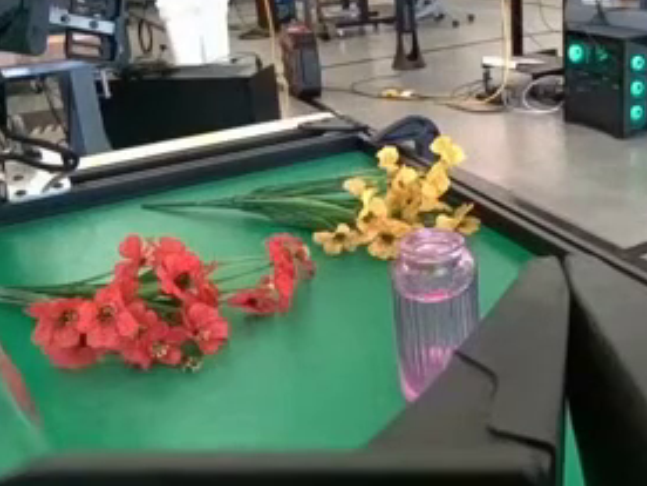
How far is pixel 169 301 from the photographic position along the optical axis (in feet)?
1.60

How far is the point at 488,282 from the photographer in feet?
1.66

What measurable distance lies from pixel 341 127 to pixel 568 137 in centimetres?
294.1

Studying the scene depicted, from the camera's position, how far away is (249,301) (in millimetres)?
514

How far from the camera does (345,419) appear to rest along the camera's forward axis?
1.303 ft

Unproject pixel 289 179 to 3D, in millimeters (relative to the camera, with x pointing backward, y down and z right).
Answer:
(-760, -63, -30)

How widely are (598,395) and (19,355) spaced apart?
474 millimetres

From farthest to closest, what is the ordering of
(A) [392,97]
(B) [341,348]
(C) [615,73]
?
(A) [392,97]
(C) [615,73]
(B) [341,348]

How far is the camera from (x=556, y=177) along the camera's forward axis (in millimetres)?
3086

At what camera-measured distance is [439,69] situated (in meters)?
4.95

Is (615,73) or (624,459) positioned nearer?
(624,459)

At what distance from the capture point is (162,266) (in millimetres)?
492

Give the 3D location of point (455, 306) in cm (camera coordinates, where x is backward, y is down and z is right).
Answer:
(-36.3, 3.0, 6.4)

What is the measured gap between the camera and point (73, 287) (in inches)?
22.14

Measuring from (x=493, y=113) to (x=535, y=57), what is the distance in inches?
26.81

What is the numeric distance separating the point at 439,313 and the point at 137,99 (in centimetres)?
272.5

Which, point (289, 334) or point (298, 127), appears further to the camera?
point (298, 127)

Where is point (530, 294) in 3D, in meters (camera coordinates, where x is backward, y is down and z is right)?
(-0.091, 0.006, 0.025)

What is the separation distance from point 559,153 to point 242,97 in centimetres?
144.6

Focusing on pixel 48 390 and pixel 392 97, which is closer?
pixel 48 390

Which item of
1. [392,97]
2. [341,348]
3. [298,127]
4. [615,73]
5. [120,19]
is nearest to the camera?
[341,348]

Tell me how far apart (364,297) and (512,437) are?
455 millimetres

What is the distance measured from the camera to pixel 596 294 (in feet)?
0.29
